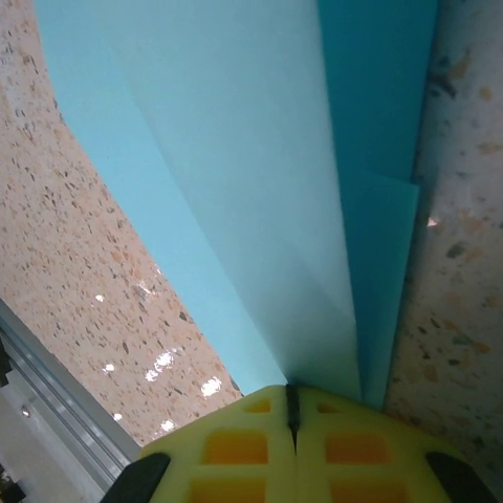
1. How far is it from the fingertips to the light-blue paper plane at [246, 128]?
roughly 2.4 in
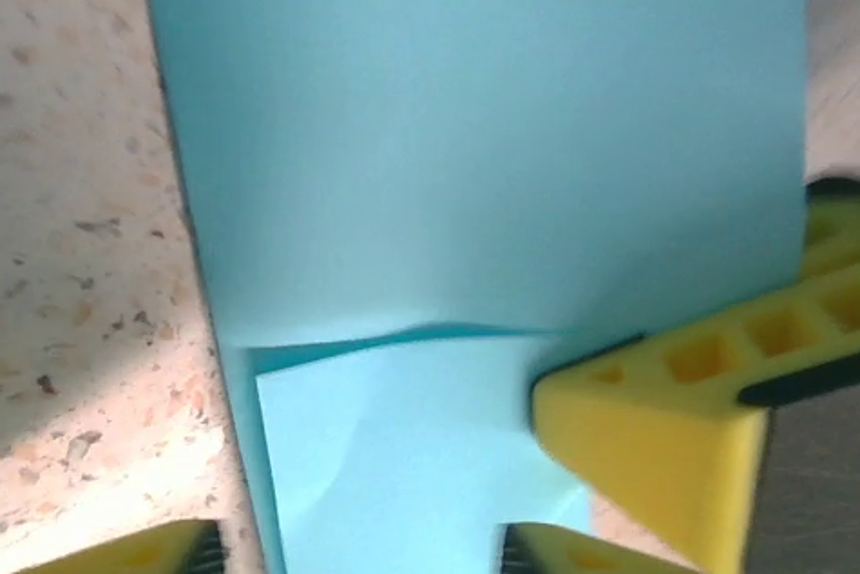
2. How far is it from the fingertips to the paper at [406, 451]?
roughly 1.8 in
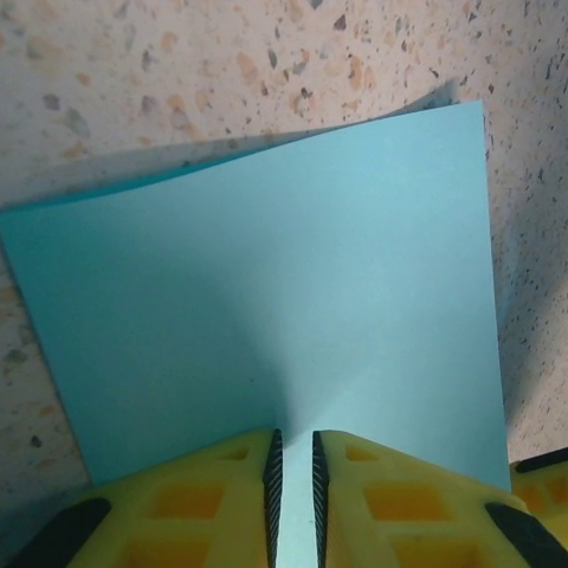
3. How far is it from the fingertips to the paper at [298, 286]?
roughly 1.4 in
